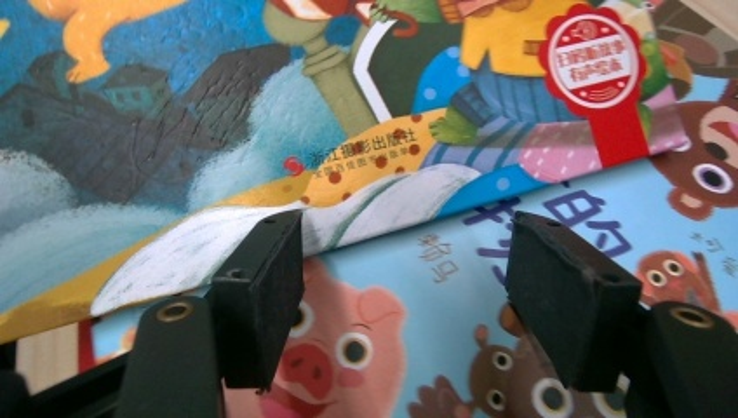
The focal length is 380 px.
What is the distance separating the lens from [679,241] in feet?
0.370

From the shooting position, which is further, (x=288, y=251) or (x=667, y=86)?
(x=667, y=86)

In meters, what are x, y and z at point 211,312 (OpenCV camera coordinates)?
(-0.026, 0.017, 0.061)

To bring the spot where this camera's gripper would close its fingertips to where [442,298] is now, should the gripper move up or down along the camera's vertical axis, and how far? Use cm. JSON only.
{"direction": "down", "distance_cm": 1.8}

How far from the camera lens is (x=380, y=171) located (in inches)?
3.84

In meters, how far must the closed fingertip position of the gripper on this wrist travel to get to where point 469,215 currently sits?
0.023

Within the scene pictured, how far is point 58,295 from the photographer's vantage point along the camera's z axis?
8.7 centimetres

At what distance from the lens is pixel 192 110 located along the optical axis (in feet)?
0.317

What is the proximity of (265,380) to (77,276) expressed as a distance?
0.056 metres

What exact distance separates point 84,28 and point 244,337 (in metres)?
0.094

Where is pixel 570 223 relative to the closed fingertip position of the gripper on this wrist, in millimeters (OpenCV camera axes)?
(53, -2, 3)

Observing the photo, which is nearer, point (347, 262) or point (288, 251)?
point (288, 251)

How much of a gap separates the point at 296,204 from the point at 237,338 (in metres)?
0.041

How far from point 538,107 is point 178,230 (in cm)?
10.0

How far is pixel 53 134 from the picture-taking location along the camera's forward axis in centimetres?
9.5

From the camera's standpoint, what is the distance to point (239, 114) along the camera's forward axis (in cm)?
9.7

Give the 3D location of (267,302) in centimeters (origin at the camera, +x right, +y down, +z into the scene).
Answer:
(-1.8, 1.6, 6.7)

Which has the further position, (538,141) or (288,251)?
(538,141)

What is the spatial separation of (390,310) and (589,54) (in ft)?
0.300

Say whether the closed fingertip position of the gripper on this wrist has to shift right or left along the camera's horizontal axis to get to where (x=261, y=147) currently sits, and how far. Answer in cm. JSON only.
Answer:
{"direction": "left", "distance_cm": 3.6}

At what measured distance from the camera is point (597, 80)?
0.107 m

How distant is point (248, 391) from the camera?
0.305 feet

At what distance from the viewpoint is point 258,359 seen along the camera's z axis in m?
0.065

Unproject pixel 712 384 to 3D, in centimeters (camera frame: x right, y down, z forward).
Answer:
(4.1, 2.1, 4.5)

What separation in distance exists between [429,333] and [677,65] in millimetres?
148
